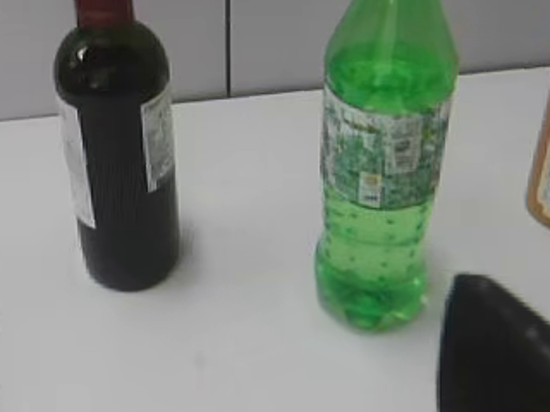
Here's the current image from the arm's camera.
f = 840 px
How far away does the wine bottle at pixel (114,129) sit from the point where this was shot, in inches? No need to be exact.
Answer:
Estimated at 16 inches.
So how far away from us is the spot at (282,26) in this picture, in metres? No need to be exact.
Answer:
The spot at (282,26) sits about 0.60 metres away.
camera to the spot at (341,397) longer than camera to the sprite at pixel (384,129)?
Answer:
yep
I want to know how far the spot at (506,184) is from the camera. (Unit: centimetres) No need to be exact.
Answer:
That's 56 centimetres.
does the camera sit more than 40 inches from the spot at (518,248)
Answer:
nope
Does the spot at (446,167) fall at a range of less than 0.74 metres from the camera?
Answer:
yep
